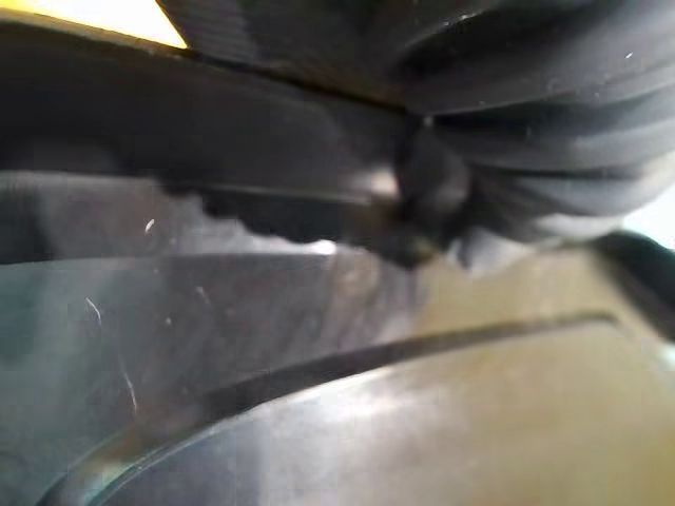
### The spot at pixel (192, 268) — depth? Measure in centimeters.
8.8 cm

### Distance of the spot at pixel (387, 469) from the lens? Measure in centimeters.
9.4 cm

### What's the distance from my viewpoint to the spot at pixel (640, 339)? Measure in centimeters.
15.3 cm

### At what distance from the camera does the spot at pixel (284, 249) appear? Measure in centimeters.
9.6 cm

